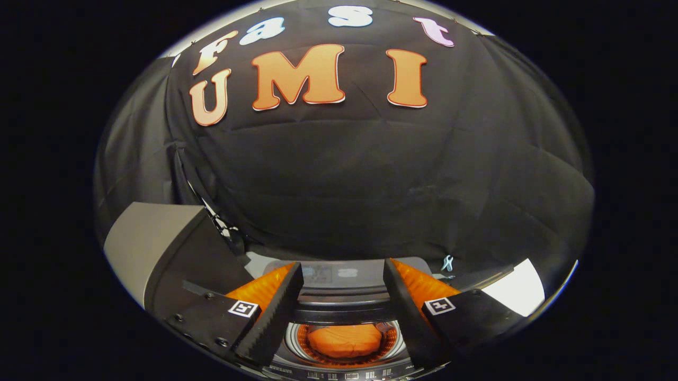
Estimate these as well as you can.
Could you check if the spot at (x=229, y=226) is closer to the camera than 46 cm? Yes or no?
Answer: no
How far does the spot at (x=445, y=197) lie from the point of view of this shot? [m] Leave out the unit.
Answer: 0.767
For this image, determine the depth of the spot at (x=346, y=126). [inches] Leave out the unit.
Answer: 24.3
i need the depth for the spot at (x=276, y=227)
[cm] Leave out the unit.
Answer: 97.1
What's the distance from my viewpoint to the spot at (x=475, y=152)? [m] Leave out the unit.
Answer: 0.609
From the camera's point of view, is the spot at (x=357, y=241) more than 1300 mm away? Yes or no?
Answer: no
